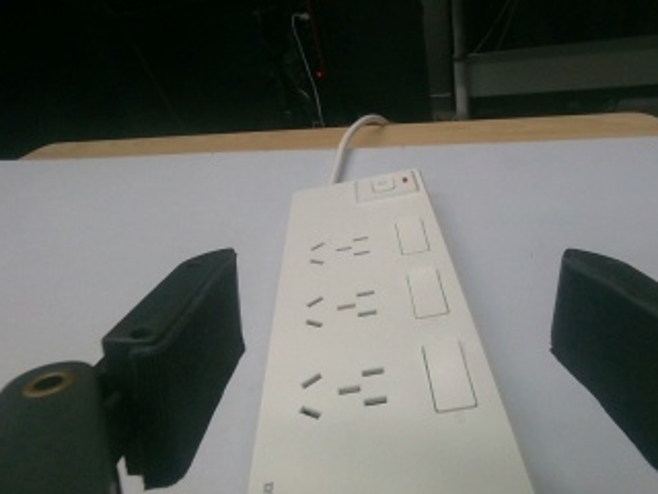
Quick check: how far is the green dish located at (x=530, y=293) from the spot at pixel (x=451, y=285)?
I don't see a green dish.
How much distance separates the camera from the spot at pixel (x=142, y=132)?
It's 1.354m away.
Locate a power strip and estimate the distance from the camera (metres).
(x=375, y=340), 0.176m
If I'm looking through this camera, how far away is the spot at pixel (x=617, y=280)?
Its depth is about 0.080m.
